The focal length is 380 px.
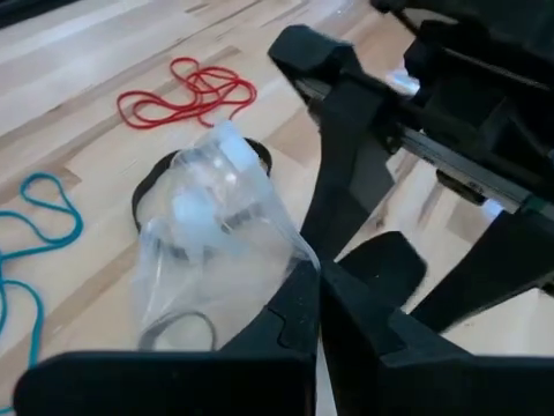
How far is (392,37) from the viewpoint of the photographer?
20.19 inches

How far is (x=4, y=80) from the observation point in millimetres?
354

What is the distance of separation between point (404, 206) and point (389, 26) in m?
0.324

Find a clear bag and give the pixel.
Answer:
(208, 236)

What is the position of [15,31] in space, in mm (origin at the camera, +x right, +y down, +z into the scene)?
(-286, -192, 401)

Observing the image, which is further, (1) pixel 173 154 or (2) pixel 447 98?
(1) pixel 173 154

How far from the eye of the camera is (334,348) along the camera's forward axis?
0.075m

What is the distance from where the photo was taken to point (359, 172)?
147mm

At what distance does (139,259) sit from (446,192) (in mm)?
279

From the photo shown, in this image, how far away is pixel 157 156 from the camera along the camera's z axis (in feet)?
1.076

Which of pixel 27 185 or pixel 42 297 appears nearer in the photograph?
pixel 42 297

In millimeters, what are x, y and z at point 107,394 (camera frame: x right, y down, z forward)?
(-16, 18, 35)

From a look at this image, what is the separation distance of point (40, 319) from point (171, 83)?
0.841ft

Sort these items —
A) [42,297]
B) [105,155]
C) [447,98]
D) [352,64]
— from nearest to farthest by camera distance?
[447,98]
[352,64]
[42,297]
[105,155]

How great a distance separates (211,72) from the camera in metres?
0.409

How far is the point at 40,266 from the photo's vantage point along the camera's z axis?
253 mm

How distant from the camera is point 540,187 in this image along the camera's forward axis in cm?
11.9

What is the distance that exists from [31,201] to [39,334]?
10.7 centimetres
